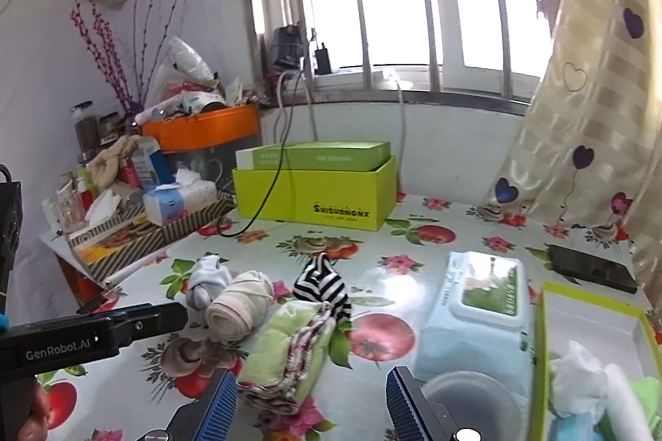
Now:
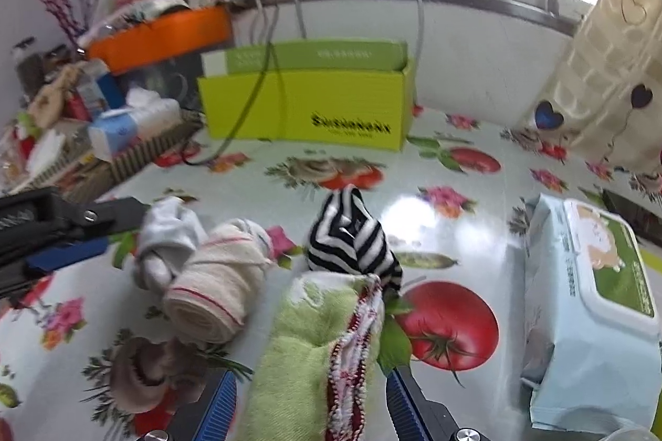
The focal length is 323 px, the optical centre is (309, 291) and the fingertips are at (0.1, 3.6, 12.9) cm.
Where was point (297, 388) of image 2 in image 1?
[274, 351]
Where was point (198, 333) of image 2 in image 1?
[223, 333]
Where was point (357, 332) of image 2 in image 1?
[310, 327]
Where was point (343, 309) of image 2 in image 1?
[306, 318]
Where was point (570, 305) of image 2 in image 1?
[440, 310]
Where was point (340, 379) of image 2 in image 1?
[296, 346]
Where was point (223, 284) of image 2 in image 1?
[241, 303]
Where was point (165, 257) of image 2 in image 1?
[207, 289]
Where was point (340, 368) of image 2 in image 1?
[297, 341]
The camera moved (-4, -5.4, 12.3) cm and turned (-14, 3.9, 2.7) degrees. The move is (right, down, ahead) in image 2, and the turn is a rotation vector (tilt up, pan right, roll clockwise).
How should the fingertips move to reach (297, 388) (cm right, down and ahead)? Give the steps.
Match in image 1: (274, 351)
Lens distortion: small
Without the rotation = (274, 351) rotated by (14, -3.9, -2.7) degrees = (253, 274)
Parallax in y = 274 − 388 = -114 px
Pixels from centre = 274 − 291 = -17 px
Depth = (focal length × move down − pixels from centre × move ahead) ÷ parallax = (323 × (-5.4) − (-17) × 12.3) ÷ (-114) = (-1744.2 − (-209.1)) ÷ (-114) = -1535.1 ÷ (-114) = 13.5 cm
Right of the camera ≈ -0.5 cm
Down from the camera ≈ 4.2 cm
Offset = (right, down, depth) − fingertips = (-0.5, 4.2, 13.5) − (0.1, 3.6, 12.9) = (-0.6, 0.6, 0.6) cm
Would the fingertips close on that exact spot? yes
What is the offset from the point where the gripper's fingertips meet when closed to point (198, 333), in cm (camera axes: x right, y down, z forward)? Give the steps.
Match in image 1: (223, 333)
Lens distortion: small
Without the rotation = (223, 333) rotated by (14, -3.9, -2.7) degrees = (199, 258)
Parallax in y = 258 − 333 = -75 px
Pixels from centre = 258 − 291 = -33 px
Depth = (focal length × move down − pixels from centre × move ahead) ÷ parallax = (323 × (-5.4) − (-33) × 12.3) ÷ (-75) = (-1744.2 − (-405.9)) ÷ (-75) = -1338.3 ÷ (-75) = 17.8 cm
Right of the camera ≈ -6.4 cm
Down from the camera ≈ 2.4 cm
Offset = (right, down, depth) − fingertips = (-6.4, 2.4, 17.8) − (0.1, 3.6, 12.9) = (-6.5, -1.2, 4.9) cm
Would the fingertips close on that exact spot? no
